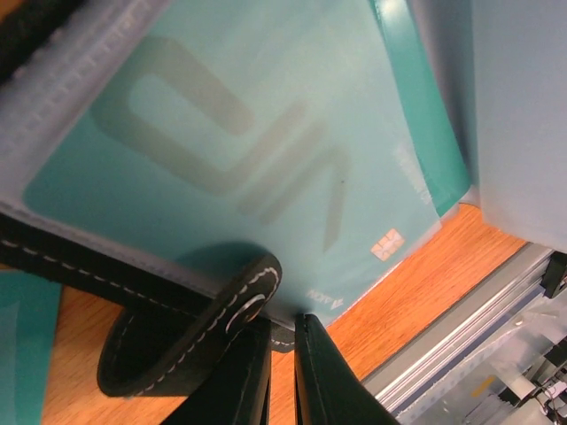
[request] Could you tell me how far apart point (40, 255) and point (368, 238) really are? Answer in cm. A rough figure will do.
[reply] 7cm
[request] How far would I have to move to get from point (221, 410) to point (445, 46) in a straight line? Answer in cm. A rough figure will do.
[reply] 8cm
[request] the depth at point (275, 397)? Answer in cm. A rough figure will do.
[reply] 14cm
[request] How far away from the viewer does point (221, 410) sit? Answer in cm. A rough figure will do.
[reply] 5cm
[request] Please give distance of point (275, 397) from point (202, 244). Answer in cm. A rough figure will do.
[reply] 10cm
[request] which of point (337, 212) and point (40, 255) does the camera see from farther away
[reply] point (337, 212)
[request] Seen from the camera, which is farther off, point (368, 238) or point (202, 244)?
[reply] point (368, 238)
